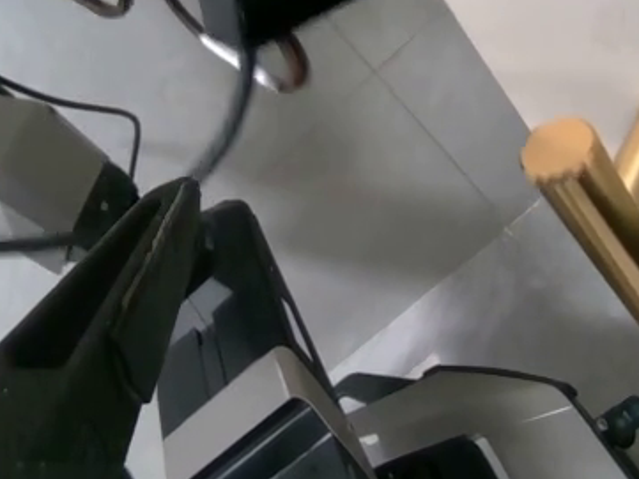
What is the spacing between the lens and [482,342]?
2.915 ft

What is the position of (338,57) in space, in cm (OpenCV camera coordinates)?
(2.4, -21.5, 67.5)

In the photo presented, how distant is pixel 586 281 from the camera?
31.32 inches

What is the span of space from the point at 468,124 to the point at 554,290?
10.99 inches

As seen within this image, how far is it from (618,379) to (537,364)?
0.12 metres

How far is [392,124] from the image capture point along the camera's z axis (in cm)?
75.1

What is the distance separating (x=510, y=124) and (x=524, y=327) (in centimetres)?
30.2

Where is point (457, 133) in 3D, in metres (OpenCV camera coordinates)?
(0.192, -0.147, 0.781)

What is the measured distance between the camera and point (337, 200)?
81.5 cm

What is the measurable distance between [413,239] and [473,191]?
0.12 metres

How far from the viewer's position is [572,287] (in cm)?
80.7

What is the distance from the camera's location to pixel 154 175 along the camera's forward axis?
730mm

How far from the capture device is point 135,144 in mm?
700

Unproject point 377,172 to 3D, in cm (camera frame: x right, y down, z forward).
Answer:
(8.2, -9.4, 79.7)

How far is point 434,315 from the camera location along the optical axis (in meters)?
0.97

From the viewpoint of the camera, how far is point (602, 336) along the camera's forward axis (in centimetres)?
74.9

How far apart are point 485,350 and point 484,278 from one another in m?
0.12
